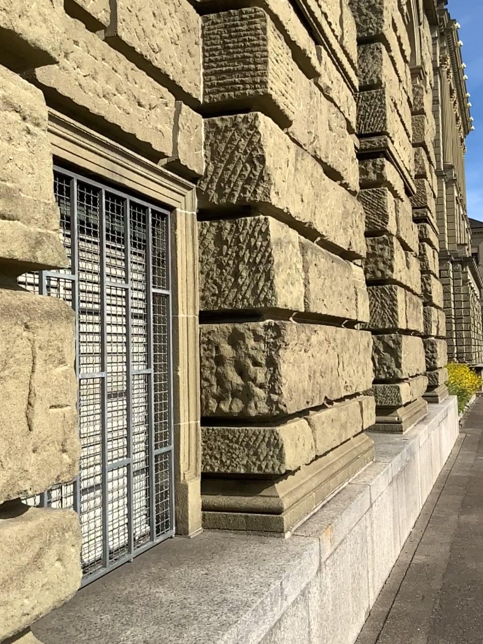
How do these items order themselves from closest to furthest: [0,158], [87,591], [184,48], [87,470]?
[0,158] < [87,591] < [87,470] < [184,48]

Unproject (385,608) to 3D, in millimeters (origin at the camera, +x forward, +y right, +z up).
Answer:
(4177, 839, -1662)

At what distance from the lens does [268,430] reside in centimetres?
335

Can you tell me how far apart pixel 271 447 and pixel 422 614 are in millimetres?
1547

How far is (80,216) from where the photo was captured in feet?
9.20

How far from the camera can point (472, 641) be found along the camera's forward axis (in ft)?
12.0

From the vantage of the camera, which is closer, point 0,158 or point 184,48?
point 0,158

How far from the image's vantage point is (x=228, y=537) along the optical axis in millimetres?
3191

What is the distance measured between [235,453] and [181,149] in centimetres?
145

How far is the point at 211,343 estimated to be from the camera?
11.1 ft

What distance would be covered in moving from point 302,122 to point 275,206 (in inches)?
31.8

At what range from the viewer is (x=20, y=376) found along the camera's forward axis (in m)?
1.54

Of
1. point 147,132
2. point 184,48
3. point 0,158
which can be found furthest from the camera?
point 184,48

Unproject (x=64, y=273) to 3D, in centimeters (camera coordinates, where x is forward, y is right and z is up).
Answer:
(281, -69, 19)

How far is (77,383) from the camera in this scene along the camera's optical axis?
9.36ft

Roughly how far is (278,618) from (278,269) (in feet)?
5.24

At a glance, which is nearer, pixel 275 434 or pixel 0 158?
pixel 0 158

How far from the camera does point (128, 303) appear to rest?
10.6ft

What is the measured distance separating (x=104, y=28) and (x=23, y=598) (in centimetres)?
186

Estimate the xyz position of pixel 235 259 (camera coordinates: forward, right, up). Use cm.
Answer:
(345, -3, 30)

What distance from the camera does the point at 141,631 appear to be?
221 centimetres

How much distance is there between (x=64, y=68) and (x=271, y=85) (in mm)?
1562

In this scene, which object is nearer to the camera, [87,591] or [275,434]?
[87,591]
